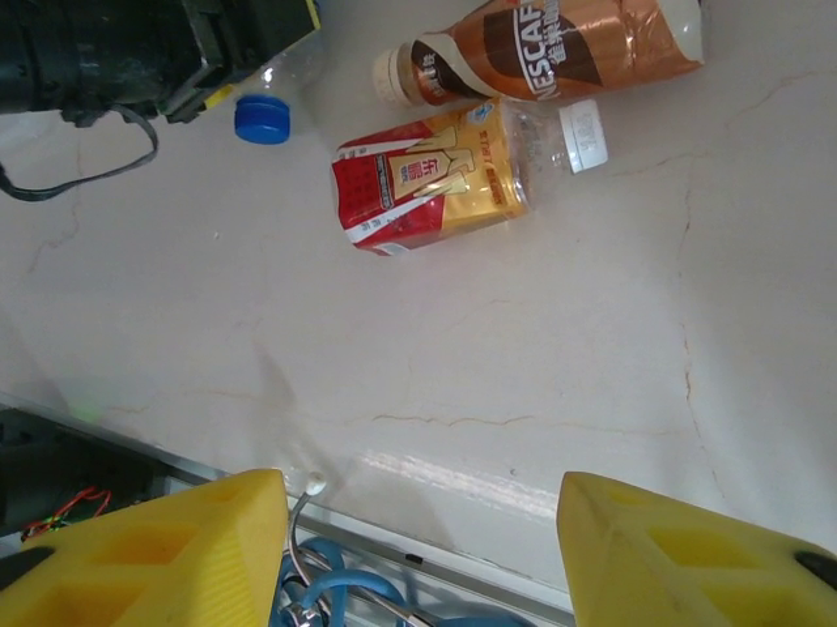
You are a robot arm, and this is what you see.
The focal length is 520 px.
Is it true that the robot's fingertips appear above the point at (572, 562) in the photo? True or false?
True
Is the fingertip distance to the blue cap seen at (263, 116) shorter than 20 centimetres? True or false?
False
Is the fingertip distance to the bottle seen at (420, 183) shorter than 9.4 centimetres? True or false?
False
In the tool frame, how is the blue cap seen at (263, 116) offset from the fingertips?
Left by 9.0 centimetres, up by 4.2 centimetres, forward by 23.9 centimetres
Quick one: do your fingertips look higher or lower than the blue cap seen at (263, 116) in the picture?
Lower
